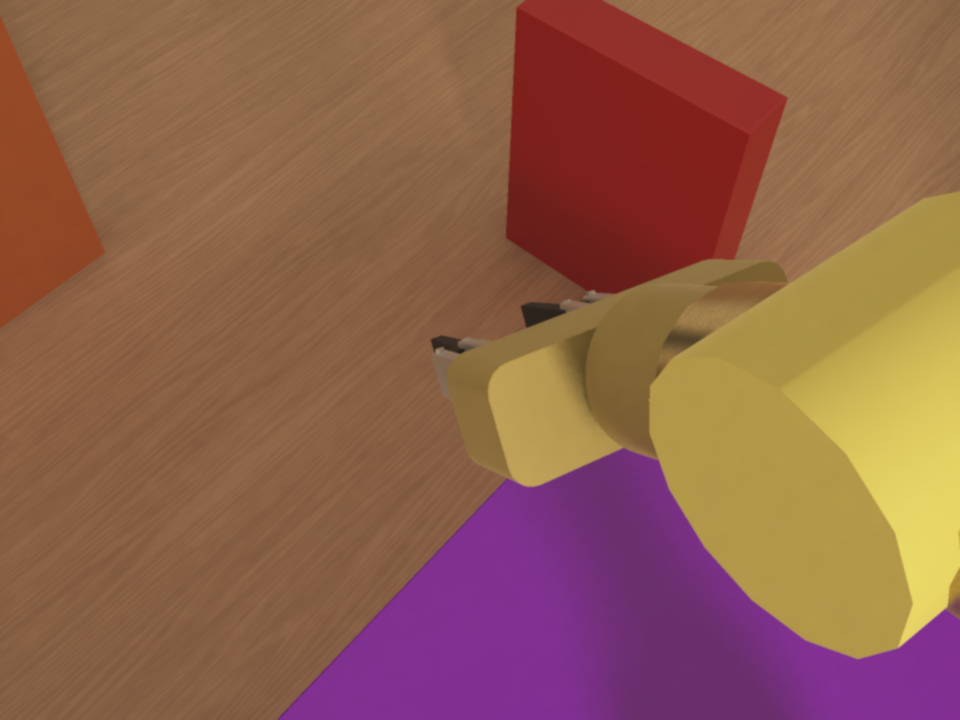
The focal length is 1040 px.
farther from camera: the spot at pixel <62, 301> than the spot at pixel <817, 284>? Yes.
Estimate the camera's range to the spot at pixel <863, 414>. Give it in metres. 0.25 metres.
Tell me the distance from the camera to the spot at pixel <622, 437>. Give it in metres. 0.40 metres.
What's the depth to the spot at pixel <120, 353>, in metres? 1.80 metres.
What's the camera's distance to the spot at pixel <90, 31>, in metres? 2.28 metres.
From the camera, how far is the spot at pixel <910, 197>, in metres? 2.03 metres.
